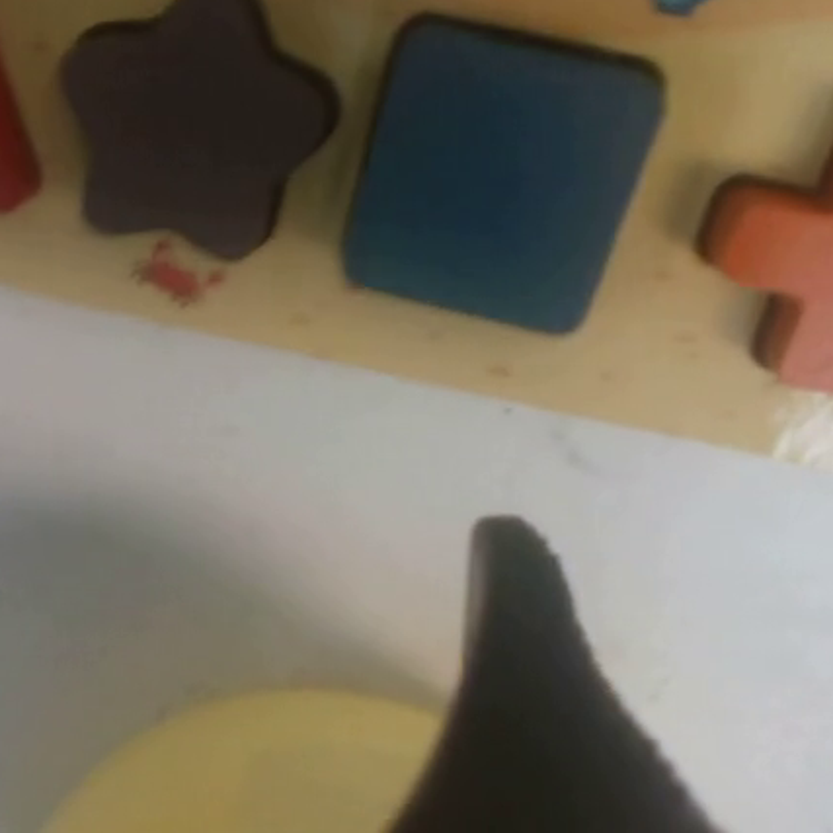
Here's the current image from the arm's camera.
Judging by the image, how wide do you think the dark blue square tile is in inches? 1.3 inches
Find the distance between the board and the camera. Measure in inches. 6.6 inches
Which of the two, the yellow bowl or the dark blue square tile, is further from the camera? the yellow bowl
